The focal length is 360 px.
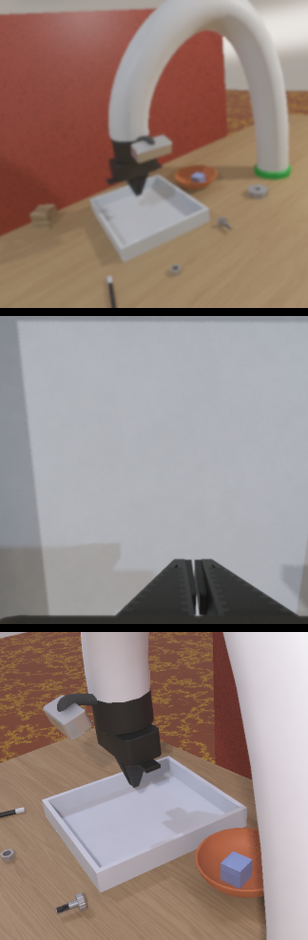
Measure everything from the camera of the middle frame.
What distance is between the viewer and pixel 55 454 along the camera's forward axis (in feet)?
0.564

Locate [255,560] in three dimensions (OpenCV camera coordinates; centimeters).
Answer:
(5.4, 4.8, 18.9)

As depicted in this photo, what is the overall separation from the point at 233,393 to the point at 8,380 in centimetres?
10.2

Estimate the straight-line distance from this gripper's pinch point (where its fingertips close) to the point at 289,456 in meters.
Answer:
0.078

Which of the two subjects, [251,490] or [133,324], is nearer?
[133,324]

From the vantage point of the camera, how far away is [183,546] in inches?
7.35

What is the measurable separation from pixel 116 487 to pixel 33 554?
0.059 m

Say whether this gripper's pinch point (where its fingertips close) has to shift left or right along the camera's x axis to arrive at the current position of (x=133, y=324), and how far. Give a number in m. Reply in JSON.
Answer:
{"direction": "left", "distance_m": 0.023}

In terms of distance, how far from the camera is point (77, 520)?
7.19 inches

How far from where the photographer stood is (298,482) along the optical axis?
6.90 inches

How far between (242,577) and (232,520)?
0.035 metres

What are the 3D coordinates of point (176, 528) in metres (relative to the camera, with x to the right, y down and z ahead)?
(0.011, 0.030, 0.183)

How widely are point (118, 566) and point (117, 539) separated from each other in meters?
0.016

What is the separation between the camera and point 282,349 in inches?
6.14

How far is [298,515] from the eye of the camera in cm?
18.1

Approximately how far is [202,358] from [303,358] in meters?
0.045

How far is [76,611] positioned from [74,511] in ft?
0.200

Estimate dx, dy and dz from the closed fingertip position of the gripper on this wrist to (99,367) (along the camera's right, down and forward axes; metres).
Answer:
(-0.039, -0.082, 0.029)

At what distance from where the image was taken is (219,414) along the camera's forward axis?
0.165 m

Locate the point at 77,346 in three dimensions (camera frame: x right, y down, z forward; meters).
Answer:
(-0.034, -0.054, 0.157)

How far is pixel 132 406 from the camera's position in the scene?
16.4cm

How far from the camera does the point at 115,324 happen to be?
0.504 feet
